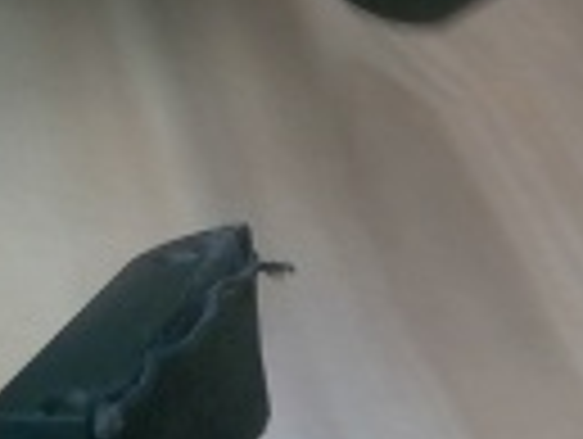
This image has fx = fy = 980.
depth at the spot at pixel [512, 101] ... 17.4 cm
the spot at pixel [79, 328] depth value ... 8.3 cm
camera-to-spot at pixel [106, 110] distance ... 23.2 cm
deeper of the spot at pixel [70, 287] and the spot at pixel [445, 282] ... The spot at pixel [70, 287]
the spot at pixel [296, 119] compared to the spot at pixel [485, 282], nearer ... The spot at pixel [485, 282]
